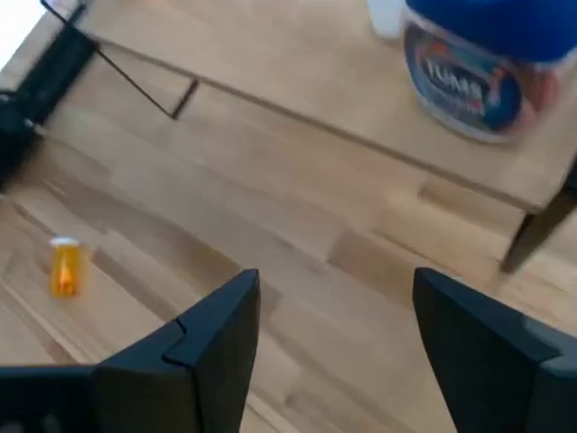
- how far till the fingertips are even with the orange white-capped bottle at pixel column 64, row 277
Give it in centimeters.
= 28.2
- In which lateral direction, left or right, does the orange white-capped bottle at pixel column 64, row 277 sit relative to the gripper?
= left
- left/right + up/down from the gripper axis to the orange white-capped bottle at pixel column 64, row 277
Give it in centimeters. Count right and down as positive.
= (-27.9, 15.9)
